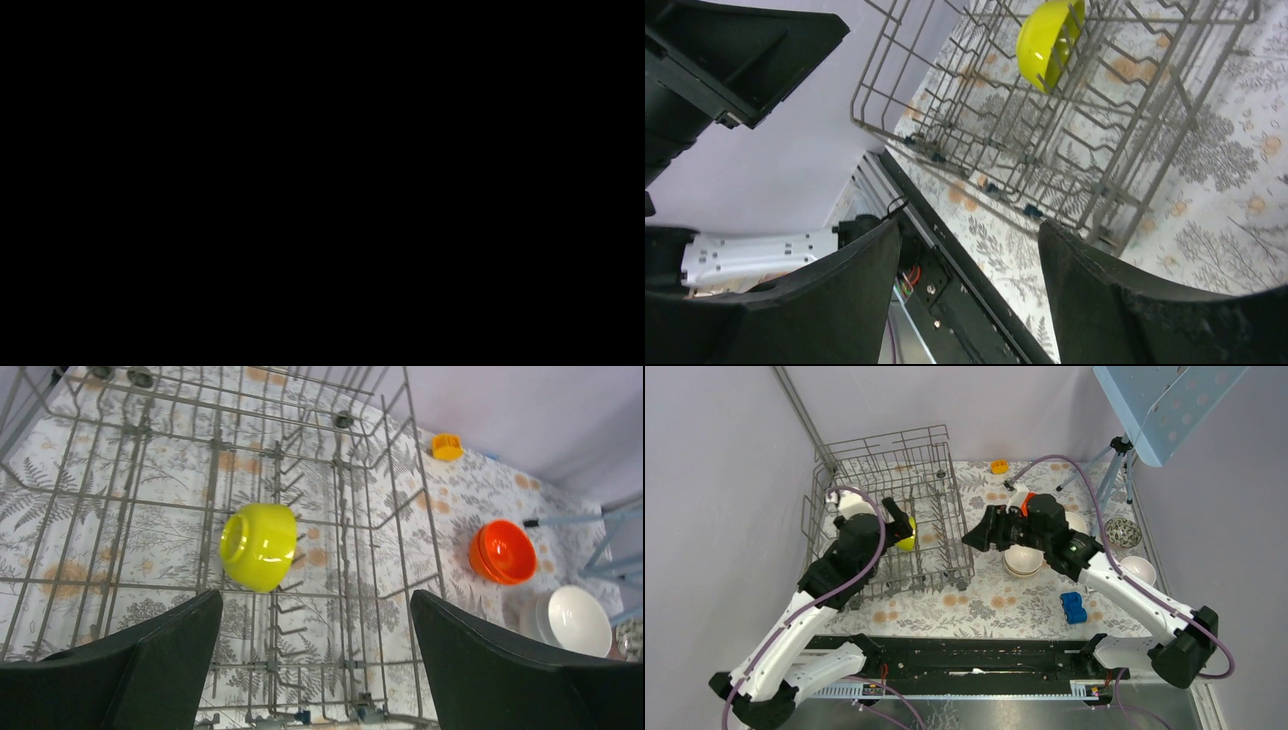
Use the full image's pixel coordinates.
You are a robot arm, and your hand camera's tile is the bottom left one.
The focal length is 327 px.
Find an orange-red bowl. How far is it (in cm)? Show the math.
Pixel: (500, 552)
Edges: (492, 522), (522, 582)
Size in pixels = sqrt((522 - 492)^2 + (582 - 522)^2) = 67 px
Actual size ≈ 11.1 cm
Distance from the camera = focal length * actual size / size in pixels = 327 * 11.1 / 67 = 54.2 cm
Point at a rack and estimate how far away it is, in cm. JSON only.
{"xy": [337, 420], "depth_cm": 59.6}
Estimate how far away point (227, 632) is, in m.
0.417
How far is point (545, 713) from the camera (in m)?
0.062
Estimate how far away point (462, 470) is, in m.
0.681
